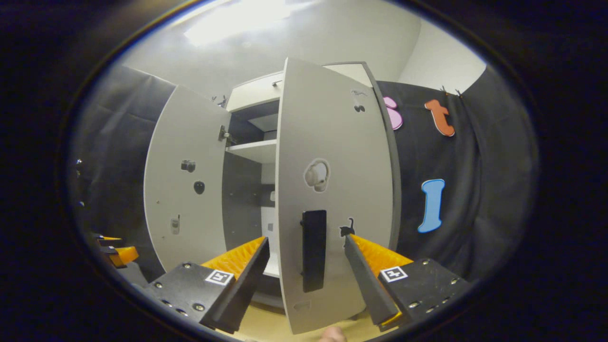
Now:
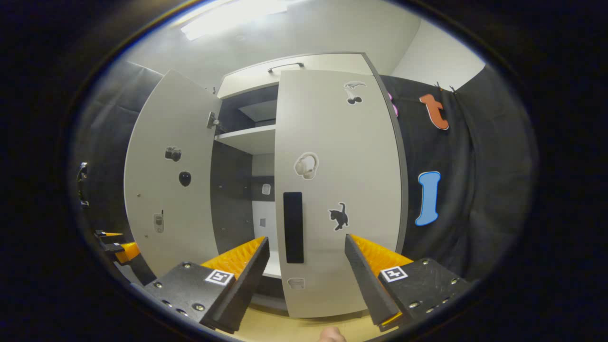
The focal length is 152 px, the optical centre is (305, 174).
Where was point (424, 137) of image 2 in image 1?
[430, 145]
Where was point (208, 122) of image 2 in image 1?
[219, 135]
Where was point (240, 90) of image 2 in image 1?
[247, 104]
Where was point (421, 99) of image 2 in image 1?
[426, 105]
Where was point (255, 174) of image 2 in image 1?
[264, 181]
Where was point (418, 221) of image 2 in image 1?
[420, 228]
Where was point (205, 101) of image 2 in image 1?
[215, 115]
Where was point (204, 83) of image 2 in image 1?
[213, 93]
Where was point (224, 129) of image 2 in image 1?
[235, 141]
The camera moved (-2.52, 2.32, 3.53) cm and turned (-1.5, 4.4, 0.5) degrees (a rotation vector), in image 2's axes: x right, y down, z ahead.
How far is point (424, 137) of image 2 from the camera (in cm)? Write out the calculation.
Match in image 1: (430, 145)
Lens distortion: too large to triangulate
Depth by eye ≈ 58.4 cm
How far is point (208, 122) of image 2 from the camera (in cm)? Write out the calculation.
Match in image 1: (219, 135)
Lens distortion: too large to triangulate
Depth by eye ≈ 35.0 cm
